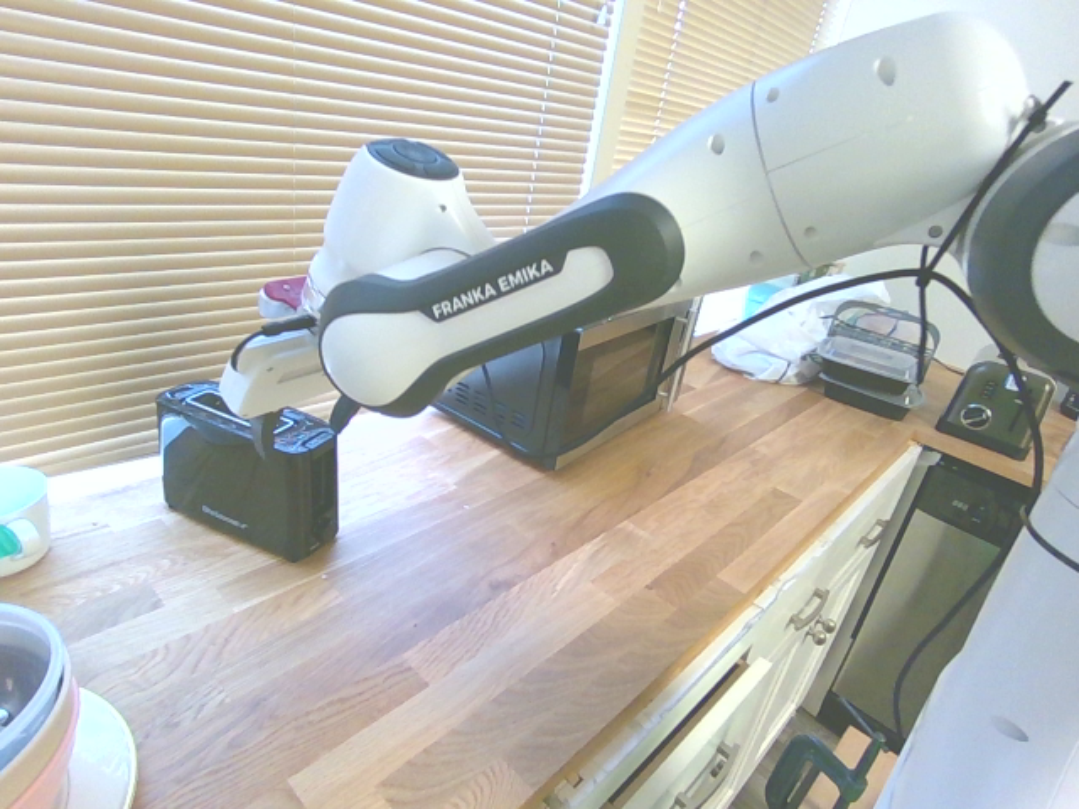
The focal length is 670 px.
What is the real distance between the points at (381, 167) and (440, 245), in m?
0.067
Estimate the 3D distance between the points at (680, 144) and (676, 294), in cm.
8.0
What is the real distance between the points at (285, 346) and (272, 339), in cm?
1.2
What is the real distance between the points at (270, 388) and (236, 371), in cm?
3.1
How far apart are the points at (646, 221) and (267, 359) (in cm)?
33.5
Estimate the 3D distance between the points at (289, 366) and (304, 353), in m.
0.017
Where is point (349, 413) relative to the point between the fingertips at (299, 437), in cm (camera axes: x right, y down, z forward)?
4.9, -2.5, 1.2
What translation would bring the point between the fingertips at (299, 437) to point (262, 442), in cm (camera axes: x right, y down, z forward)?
-1.6, 0.2, -5.5
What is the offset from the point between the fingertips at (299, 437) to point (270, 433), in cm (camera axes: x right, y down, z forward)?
-0.3, -0.6, -6.8
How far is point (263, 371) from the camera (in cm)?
54.0
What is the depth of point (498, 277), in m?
0.381
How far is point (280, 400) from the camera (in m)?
0.589
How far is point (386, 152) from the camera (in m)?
0.475
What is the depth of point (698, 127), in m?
0.361
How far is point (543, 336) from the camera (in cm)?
39.0
